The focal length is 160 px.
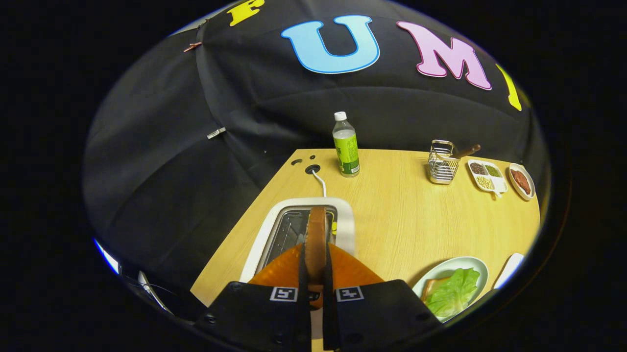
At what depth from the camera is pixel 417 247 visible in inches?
9.76

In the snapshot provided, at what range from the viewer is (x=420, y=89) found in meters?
0.358

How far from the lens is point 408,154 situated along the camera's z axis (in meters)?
0.495

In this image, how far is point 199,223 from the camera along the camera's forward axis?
58.7cm

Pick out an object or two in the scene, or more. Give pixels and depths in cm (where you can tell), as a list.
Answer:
- toaster (264,234): 19.5 cm
- bread slice (316,240)
- leafy greens (453,291)
- counter (402,215): 32.0 cm
- plate (447,269)

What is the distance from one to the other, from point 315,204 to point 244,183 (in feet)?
2.328

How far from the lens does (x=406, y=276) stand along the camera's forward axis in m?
0.208

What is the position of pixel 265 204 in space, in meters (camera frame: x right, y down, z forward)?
(-0.154, 0.073, 0.446)

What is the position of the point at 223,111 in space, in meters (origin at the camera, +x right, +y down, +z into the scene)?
(-0.458, -0.394, 0.603)

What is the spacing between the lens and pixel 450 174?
0.334 m

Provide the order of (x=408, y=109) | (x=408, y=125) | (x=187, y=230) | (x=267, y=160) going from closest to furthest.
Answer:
(x=408, y=109)
(x=408, y=125)
(x=187, y=230)
(x=267, y=160)

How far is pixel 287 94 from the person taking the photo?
528 millimetres

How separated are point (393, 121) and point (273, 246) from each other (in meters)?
0.561

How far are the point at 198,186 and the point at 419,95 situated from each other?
973 millimetres

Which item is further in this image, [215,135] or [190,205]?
[215,135]

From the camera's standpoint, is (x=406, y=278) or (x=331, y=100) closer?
(x=406, y=278)

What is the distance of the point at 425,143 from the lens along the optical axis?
19.58 inches

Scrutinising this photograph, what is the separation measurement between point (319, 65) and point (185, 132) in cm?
62.6
